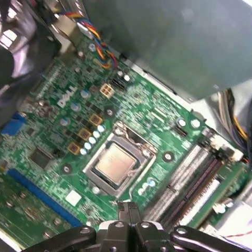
- The small silvery-grey square metal cpu seen at (115, 165) and the spot at pixel (24, 69): distance?
- About 4.8 inches
- how far away is the spot at pixel (116, 156) from the spot at pixel (16, 88)
- About 4.3 inches
- In three-dimensional space, how far apart are the spot at pixel (11, 146) and the spot at pixel (102, 26)?
- About 6.1 inches
- What's nearer the camera in this picture, the small silvery-grey square metal cpu seen at (115, 165) or the spot at pixel (24, 69)?
- The spot at pixel (24, 69)
- Okay, the spot at pixel (16, 88) versus the spot at pixel (123, 137): which one's closer to the camera?
- The spot at pixel (16, 88)
